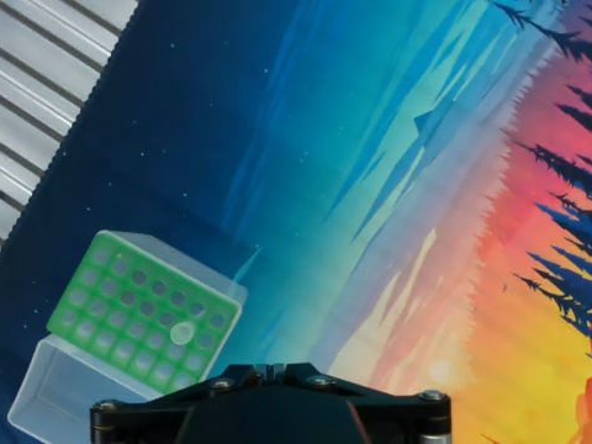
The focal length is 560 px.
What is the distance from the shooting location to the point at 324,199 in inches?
21.85

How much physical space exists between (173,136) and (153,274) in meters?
0.183

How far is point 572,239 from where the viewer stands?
21.85 inches

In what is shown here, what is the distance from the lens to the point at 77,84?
557mm

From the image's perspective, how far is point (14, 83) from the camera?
0.557 metres

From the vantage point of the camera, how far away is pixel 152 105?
0.556 meters

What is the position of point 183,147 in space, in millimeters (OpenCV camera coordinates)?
(-113, -75, 556)

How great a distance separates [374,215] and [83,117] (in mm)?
308

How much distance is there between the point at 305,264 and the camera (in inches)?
21.83

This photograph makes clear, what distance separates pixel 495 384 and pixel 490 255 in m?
0.125

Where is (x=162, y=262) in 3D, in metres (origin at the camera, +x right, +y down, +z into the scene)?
(-0.104, 0.031, 0.428)

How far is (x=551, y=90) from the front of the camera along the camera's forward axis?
55.6cm

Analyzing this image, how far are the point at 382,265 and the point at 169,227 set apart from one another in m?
0.216

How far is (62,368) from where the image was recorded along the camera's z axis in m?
0.507

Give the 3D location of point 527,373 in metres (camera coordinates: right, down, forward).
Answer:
(0.225, 0.147, 0.553)

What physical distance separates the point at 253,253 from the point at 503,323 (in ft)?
0.835

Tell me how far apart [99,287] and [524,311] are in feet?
1.306

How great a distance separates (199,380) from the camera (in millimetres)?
421
